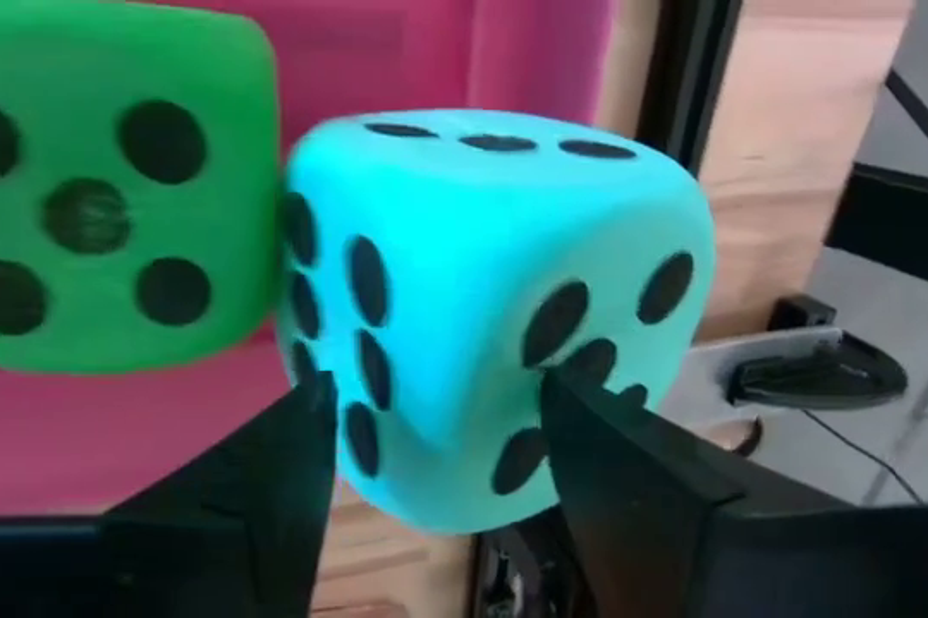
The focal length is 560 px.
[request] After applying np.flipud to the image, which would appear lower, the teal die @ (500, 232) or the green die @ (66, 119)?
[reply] the green die
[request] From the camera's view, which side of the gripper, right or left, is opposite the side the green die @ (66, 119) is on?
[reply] right
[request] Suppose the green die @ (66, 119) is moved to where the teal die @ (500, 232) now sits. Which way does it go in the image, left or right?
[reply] right
